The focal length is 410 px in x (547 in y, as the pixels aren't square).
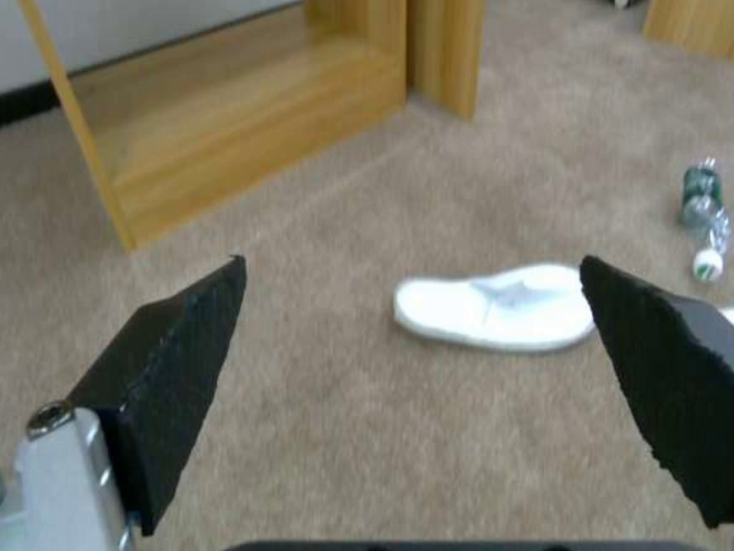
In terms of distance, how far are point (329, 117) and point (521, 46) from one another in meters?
0.595

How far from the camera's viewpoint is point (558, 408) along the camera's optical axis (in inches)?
17.77

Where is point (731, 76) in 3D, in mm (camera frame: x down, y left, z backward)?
(-348, -851, -903)

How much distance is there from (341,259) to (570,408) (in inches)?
13.37

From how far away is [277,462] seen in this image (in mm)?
438

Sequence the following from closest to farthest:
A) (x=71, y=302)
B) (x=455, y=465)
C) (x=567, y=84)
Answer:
(x=455, y=465) → (x=71, y=302) → (x=567, y=84)

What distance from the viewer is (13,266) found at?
25.39 inches

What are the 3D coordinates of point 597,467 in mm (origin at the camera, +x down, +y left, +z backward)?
(149, -239, -410)

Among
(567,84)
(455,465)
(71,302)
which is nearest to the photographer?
(455,465)

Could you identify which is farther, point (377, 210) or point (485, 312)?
point (377, 210)

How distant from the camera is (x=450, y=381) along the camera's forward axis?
482 millimetres

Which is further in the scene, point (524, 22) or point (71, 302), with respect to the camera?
point (524, 22)

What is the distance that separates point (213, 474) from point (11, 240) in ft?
1.709

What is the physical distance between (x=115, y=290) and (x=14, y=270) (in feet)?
0.581

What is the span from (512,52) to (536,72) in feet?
0.339

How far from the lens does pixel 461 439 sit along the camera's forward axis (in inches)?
17.28

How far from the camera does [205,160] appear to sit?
67.4cm

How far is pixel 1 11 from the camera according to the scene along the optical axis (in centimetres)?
83.6

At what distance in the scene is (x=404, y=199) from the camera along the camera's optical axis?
2.259 feet

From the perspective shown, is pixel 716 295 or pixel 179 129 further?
pixel 179 129

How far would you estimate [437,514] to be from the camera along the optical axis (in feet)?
1.305

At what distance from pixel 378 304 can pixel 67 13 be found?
34.89 inches

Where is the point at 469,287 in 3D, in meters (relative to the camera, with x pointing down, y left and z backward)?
(0.011, -0.136, -0.536)
